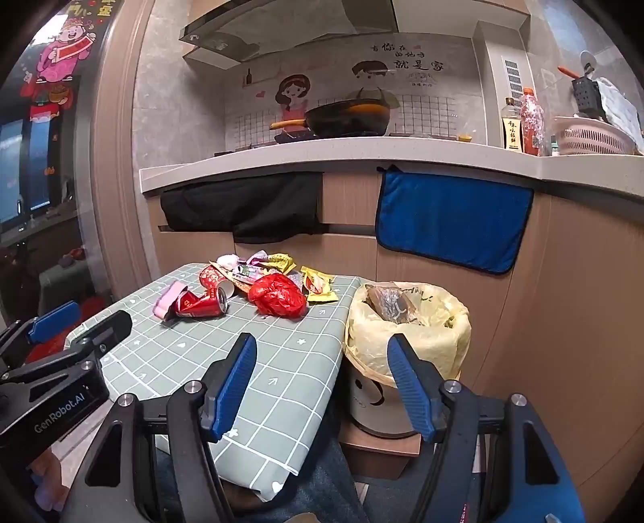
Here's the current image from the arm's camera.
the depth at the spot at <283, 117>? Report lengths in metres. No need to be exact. ~1.07 m
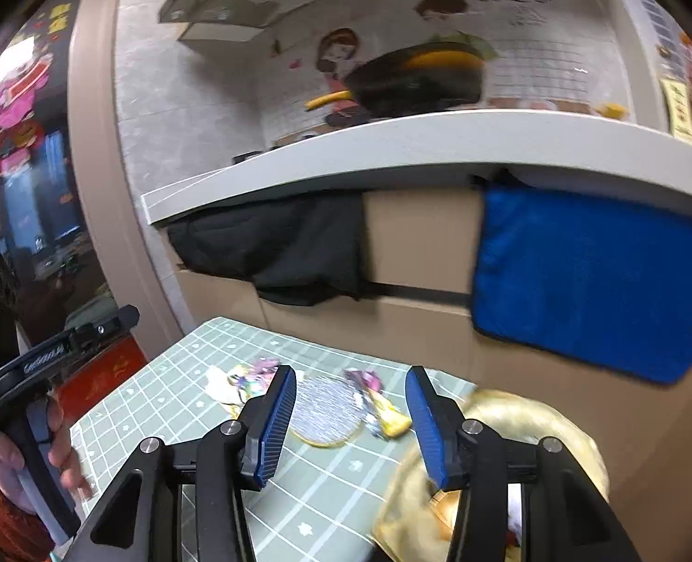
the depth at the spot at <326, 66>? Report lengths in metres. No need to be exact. ~0.81 m
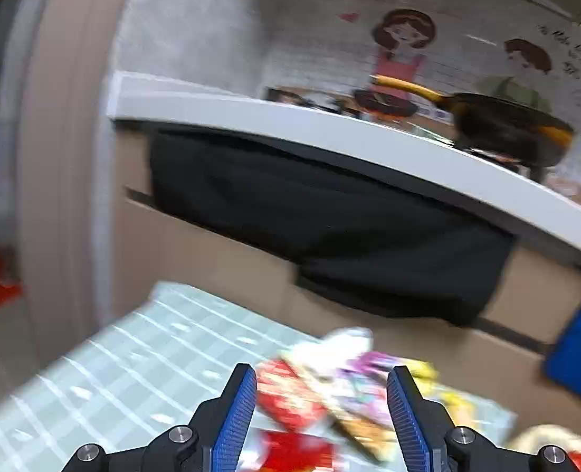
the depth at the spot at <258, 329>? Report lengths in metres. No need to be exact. ~0.51 m
